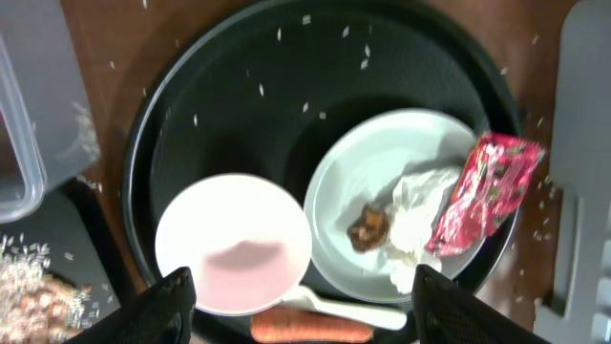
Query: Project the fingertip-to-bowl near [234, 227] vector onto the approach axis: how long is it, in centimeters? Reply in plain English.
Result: In the gripper's forward direction, the gap from the tips to the bowl near [234, 227] measures 15.3 cm.
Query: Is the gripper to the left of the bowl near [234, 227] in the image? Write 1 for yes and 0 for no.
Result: 0
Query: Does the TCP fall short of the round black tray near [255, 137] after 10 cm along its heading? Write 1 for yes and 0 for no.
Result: 1
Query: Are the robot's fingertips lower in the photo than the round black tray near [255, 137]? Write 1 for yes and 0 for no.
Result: 1.
